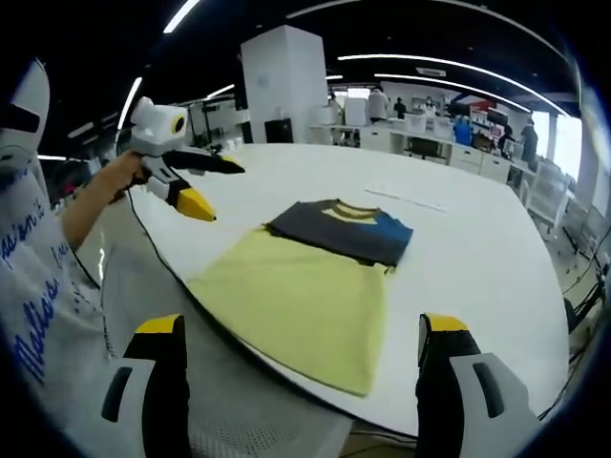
direct distance the surface at (290, 206)–the garment at (339, 229): 17 centimetres
the garment at (339, 229) camera range: 46 centimetres
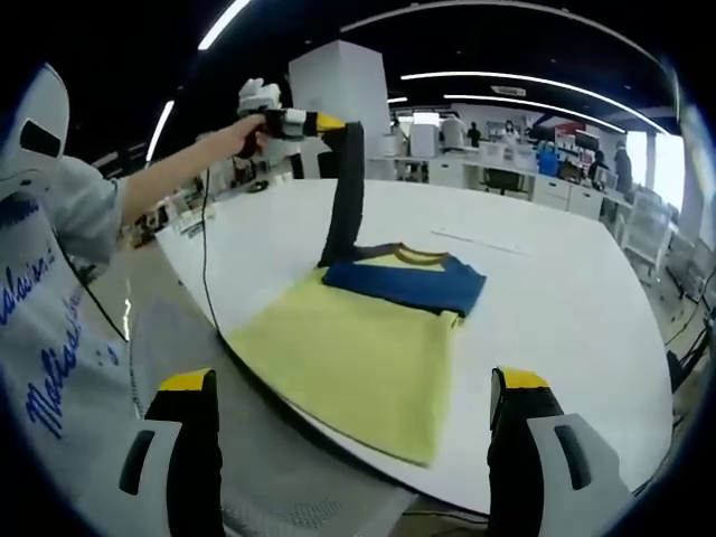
direct distance the white pillar at (341, 101)–the yellow shirt at (356, 360): 318 centimetres
the white pillar at (341, 101) camera range: 251 centimetres
